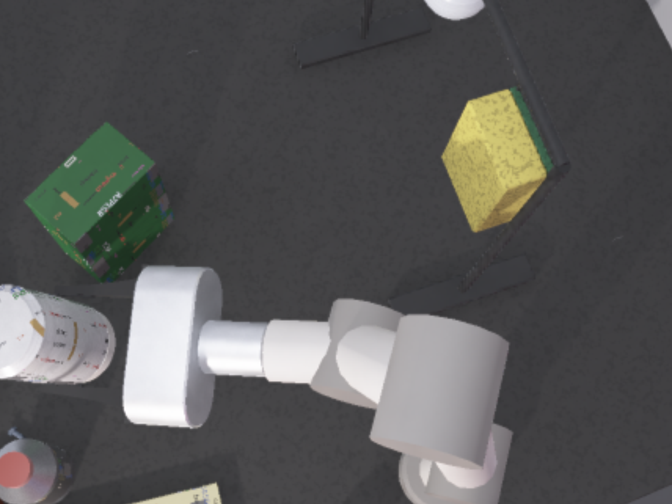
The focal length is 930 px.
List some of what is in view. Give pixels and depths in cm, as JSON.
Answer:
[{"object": "box", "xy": [104, 204], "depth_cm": 83.0}]

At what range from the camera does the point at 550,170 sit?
65.6 centimetres

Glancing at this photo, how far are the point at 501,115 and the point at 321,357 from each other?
219mm

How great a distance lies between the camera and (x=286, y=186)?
40.30 inches

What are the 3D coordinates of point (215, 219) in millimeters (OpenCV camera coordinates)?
(-129, -36, 1009)

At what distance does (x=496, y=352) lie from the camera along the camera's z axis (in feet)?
1.605

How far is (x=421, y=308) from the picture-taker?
0.984 meters

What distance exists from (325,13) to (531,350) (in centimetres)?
45.2

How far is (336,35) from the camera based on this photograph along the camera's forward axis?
1064 mm

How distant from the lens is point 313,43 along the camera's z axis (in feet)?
3.475

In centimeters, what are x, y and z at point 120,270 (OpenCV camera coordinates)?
(-22.3, 1.9, 97.4)

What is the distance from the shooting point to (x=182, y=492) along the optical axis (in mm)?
918

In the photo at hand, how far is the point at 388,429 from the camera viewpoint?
0.479 m
